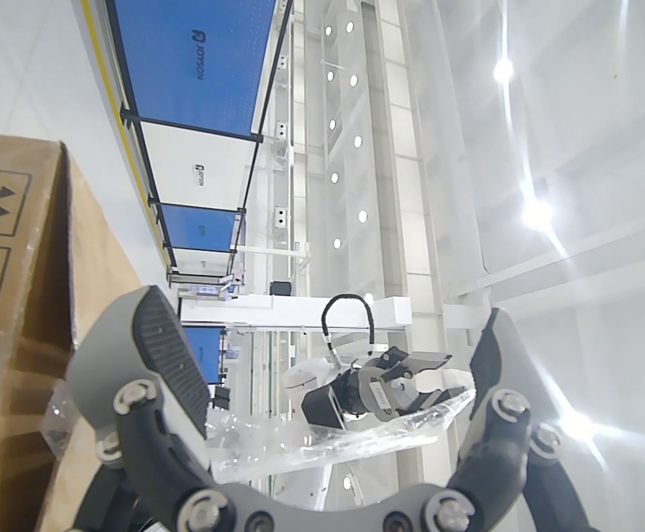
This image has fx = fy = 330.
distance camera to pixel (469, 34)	5.57 m
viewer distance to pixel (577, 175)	3.96 m
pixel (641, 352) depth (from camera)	3.14 m
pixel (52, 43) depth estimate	1.57 m
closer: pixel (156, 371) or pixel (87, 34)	pixel (156, 371)
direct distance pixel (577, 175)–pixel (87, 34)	4.94 m
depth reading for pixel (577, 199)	3.95 m
